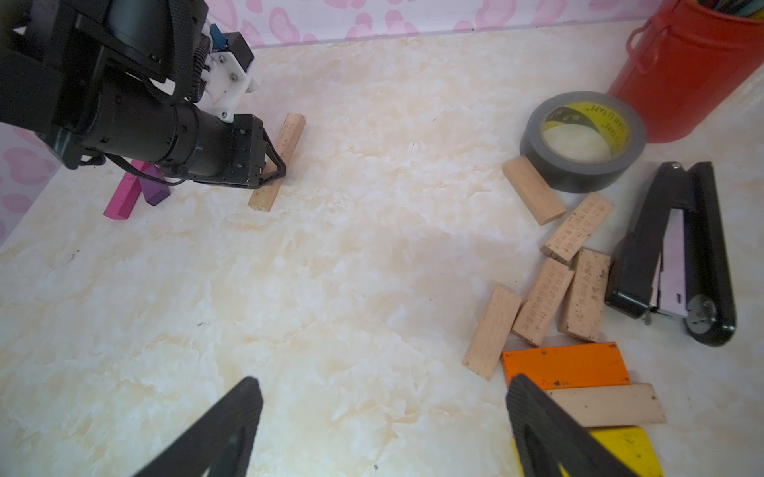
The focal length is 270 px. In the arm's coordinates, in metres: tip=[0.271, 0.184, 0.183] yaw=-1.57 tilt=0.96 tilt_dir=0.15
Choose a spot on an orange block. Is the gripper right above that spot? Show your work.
Orange block: at (564, 366)
Spot straight below the gripper: (418, 391)
Gap right in the picture: about 0.121 m
Gap up in the picture: about 0.019 m
Picture right, in the arm's axes = (cos(yaw), sin(yaw)) = (cos(-1.57), sin(-1.57)) = (0.001, -1.000)
Picture up, in the arm's axes = (-sin(yaw), cos(yaw)) = (1.000, 0.001)
Move = gap right * picture right + gap up * picture up = 0.121 * (0.001, -1.000) + 0.019 * (1.000, 0.001) = (0.019, -0.121) m
New position = tip + move = (0.271, 0.184) + (0.019, -0.121) = (0.290, 0.063) m
Distance to move = sqrt(0.019^2 + (-0.121)^2) = 0.122 m
Lined up (within 0.02 m)? 0.122 >= 0.02, so no
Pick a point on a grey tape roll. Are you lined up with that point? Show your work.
Grey tape roll: at (578, 179)
Spot straight below the gripper: (418, 391)
Gap right in the picture: about 0.174 m
Gap up in the picture: about 0.180 m
Picture right, in the arm's axes = (cos(yaw), sin(yaw)) = (cos(-1.57), sin(-1.57)) = (0.001, -1.000)
Picture up, in the arm's axes = (-sin(yaw), cos(yaw)) = (1.000, 0.001)
Move = gap right * picture right + gap up * picture up = 0.174 * (0.001, -1.000) + 0.180 * (1.000, 0.001) = (0.180, -0.174) m
New position = tip + move = (0.271, 0.184) + (0.180, -0.174) = (0.451, 0.010) m
Distance to move = sqrt(0.180^2 + (-0.174)^2) = 0.250 m
Lined up (within 0.02 m)? 0.250 >= 0.02, so no
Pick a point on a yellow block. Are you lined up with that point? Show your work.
Yellow block: at (628, 450)
Spot straight below the gripper: (418, 391)
Gap right in the picture: about 0.148 m
Gap up in the picture: about -0.033 m
Picture right, in the arm's axes = (cos(yaw), sin(yaw)) = (cos(-1.57), sin(-1.57)) = (0.001, -1.000)
Picture up, in the arm's axes = (-sin(yaw), cos(yaw)) = (1.000, 0.001)
Move = gap right * picture right + gap up * picture up = 0.148 * (0.001, -1.000) + (-0.033) * (1.000, 0.001) = (-0.033, -0.148) m
New position = tip + move = (0.271, 0.184) + (-0.033, -0.148) = (0.238, 0.036) m
Distance to move = sqrt((-0.033)^2 + (-0.148)^2) = 0.152 m
Lined up (within 0.02 m)? 0.152 >= 0.02, so no
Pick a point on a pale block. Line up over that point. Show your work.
Pale block: at (612, 404)
Spot straight below the gripper: (418, 391)
Gap right in the picture: about 0.148 m
Gap up in the picture: about -0.006 m
Picture right, in the arm's axes = (cos(yaw), sin(yaw)) = (cos(-1.57), sin(-1.57)) = (0.001, -1.000)
Picture up, in the arm's axes = (-sin(yaw), cos(yaw)) = (1.000, 0.001)
Move = gap right * picture right + gap up * picture up = 0.148 * (0.001, -1.000) + (-0.006) * (1.000, 0.001) = (-0.006, -0.148) m
New position = tip + move = (0.271, 0.184) + (-0.006, -0.148) = (0.265, 0.036) m
Distance to move = sqrt((-0.006)^2 + (-0.148)^2) = 0.148 m
Lined up before moving (within 0.02 m)? 0.148 >= 0.02, so no
